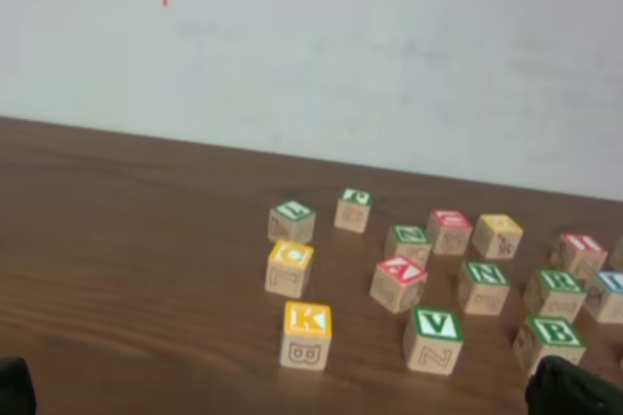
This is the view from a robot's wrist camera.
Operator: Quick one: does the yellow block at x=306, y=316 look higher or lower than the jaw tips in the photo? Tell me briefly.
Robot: In the photo, the yellow block at x=306, y=316 appears higher than the jaw tips.
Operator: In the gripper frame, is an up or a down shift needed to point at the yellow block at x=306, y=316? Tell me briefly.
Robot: It's down in the gripper's frame.
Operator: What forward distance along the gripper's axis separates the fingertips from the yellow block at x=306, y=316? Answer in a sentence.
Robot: In the pointing direction, the distance still to close between the jaws and the yellow block at x=306, y=316 is 191 mm.
